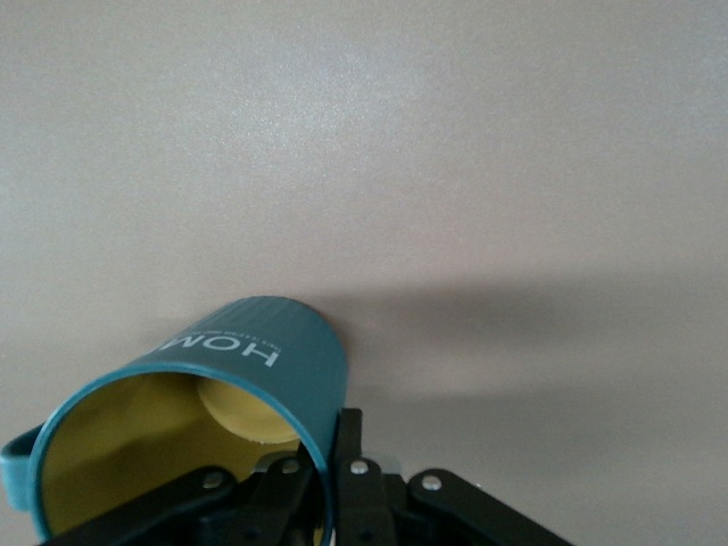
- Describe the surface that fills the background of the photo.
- It is a plain, smooth, greyish-beige surface with a slight sheen.
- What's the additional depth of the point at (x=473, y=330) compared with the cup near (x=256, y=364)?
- 78 millimeters
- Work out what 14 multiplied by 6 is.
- 14 multiplied by 6 is 84.
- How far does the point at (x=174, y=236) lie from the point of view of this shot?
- 206 millimeters
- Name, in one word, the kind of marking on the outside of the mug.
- Lettering
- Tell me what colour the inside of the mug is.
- The inside of the mug is yellow.
